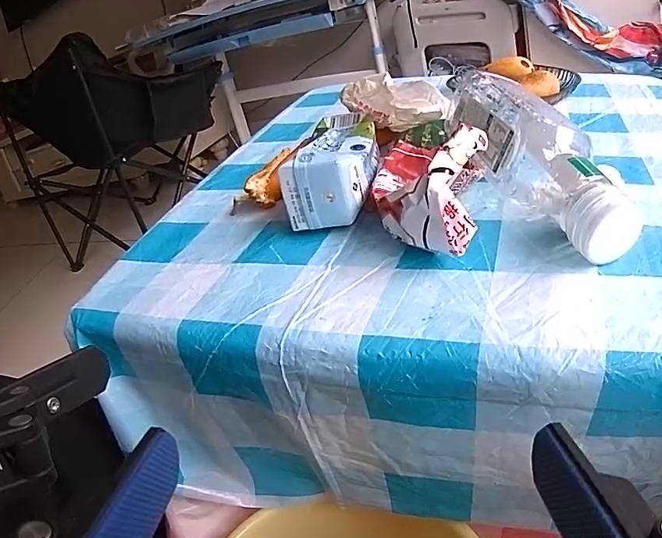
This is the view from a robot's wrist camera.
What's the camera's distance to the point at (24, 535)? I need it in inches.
2.5in
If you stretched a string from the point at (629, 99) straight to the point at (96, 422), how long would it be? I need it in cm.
60.3cm
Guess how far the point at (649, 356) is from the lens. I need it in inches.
6.5in
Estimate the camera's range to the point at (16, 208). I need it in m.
2.339m
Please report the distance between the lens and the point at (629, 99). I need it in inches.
16.7in
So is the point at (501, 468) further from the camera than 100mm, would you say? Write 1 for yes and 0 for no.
1
